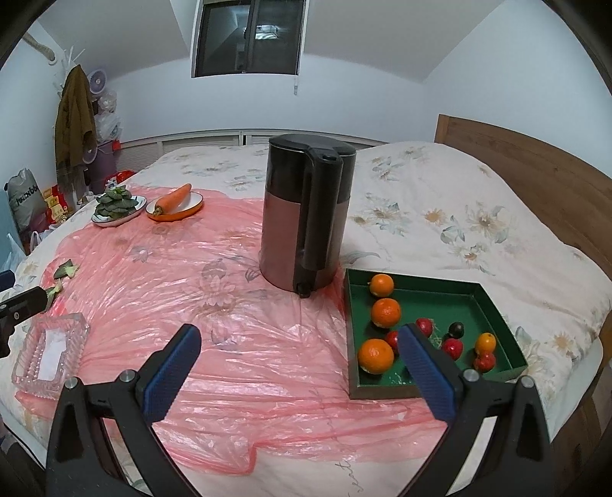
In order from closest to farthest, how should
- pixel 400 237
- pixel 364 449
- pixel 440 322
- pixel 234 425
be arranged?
pixel 364 449 < pixel 234 425 < pixel 440 322 < pixel 400 237

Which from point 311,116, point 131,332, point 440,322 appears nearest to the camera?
point 131,332

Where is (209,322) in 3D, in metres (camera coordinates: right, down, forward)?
(-0.123, 0.089, 0.296)

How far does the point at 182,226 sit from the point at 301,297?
0.345 m

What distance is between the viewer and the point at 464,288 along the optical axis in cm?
38.7

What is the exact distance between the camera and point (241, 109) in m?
1.674

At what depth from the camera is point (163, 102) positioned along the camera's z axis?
1499mm

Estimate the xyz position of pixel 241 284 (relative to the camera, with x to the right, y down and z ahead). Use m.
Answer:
(-0.093, 0.046, 0.374)

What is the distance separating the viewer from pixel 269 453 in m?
0.159

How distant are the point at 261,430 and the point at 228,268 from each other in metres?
0.279

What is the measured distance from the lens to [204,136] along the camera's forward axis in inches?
69.89

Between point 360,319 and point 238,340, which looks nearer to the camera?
point 238,340

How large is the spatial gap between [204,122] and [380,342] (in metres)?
2.134

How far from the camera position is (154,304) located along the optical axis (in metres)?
0.303

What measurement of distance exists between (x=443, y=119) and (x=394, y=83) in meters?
0.610

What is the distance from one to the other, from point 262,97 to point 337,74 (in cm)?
66.5

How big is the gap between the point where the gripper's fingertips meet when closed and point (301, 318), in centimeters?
20.1

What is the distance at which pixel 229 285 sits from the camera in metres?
0.364

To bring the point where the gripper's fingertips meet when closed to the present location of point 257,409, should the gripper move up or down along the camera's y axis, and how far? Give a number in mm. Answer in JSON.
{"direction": "down", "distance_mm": 117}

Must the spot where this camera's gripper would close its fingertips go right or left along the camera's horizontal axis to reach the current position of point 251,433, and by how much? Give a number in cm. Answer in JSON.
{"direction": "left", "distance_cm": 4.7}

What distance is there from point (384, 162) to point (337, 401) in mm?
1065

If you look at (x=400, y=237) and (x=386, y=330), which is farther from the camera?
(x=400, y=237)

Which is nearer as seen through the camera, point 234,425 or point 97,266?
point 234,425

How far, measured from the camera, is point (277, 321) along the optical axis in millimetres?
315

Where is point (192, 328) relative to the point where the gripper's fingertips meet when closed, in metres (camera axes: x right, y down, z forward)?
(-0.051, -0.003, -0.031)

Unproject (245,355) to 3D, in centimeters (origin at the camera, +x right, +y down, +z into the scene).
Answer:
(-6.4, 11.7, 25.7)

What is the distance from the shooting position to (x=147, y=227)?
0.492 metres
